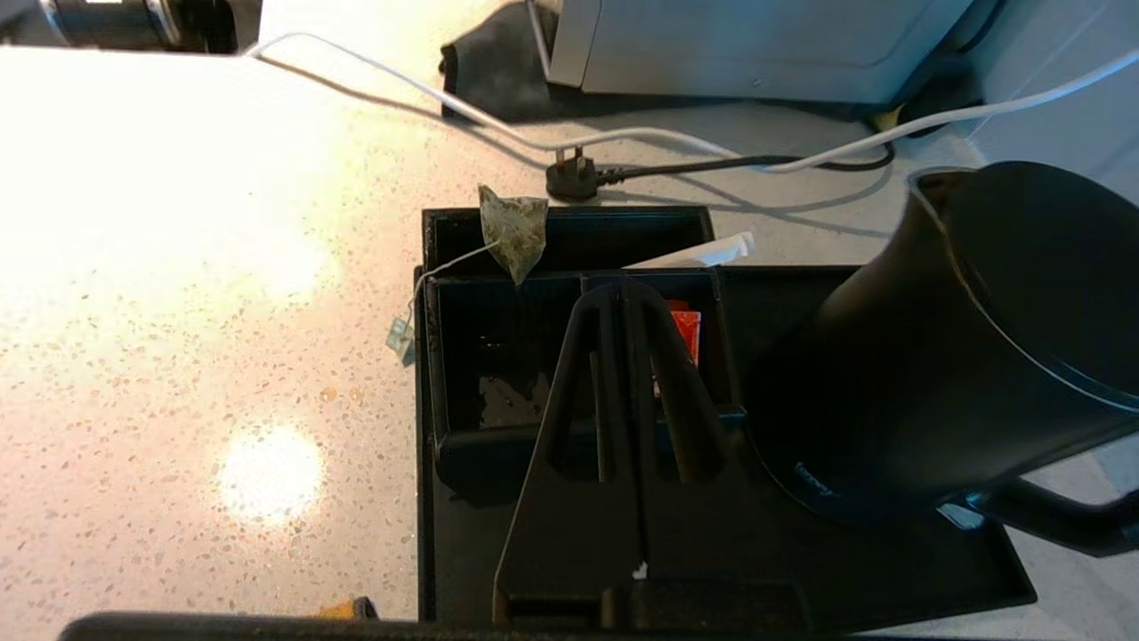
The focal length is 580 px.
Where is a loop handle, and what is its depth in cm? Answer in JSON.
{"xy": [1058, 521], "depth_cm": 29.6}
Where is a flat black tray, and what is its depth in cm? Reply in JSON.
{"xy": [891, 570], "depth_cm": 33.9}
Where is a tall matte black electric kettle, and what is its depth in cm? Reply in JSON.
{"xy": [962, 356], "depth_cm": 22.2}
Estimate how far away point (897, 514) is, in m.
0.324
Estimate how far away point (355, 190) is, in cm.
39.9
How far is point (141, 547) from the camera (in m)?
0.273
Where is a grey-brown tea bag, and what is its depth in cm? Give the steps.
Pixel: (512, 231)
Edges: (509, 276), (513, 197)
Size in pixels = √((513 - 509)² + (276 - 197)²) = 79 px
True size ≈ 3.9 cm
Distance from the camera = focal length × true size / size in pixels = 580 × 3.9 / 79 = 28.6 cm
